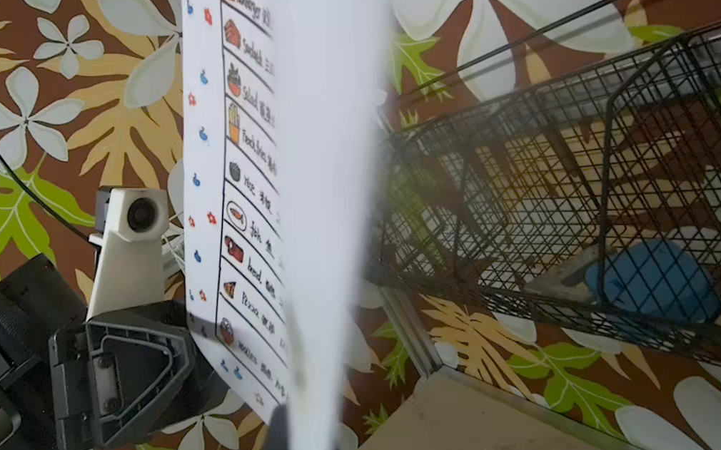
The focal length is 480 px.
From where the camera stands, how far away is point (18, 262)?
0.64 meters

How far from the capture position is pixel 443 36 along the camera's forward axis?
1.560 feet

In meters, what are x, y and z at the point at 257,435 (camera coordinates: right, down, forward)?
(-0.174, 0.316, 0.819)

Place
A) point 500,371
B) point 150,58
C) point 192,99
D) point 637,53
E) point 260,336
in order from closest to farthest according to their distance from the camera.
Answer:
point 192,99
point 260,336
point 637,53
point 150,58
point 500,371

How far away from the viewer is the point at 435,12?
0.47 metres

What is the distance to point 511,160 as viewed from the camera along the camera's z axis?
20.01 inches

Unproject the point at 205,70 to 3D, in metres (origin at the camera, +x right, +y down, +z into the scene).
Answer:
(-0.064, -0.059, 0.185)

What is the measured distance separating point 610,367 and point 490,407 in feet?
0.72

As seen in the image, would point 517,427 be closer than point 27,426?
No

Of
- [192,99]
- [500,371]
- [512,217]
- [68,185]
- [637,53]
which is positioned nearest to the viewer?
[192,99]

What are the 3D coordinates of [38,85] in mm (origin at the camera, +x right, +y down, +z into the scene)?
(-487, -195, 648)

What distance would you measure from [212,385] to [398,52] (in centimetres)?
39.3

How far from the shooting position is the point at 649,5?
33.1 cm

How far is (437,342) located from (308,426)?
33.76 inches

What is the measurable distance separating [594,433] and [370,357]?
368mm

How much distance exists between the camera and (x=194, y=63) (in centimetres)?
18.8

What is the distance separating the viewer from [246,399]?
0.27m

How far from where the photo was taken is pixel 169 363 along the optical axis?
0.806ft

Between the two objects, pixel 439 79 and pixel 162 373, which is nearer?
pixel 162 373

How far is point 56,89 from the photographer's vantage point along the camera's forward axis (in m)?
0.66

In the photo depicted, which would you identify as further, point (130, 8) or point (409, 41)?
point (130, 8)

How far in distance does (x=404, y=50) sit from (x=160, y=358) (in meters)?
0.40

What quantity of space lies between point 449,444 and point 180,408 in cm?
54.9
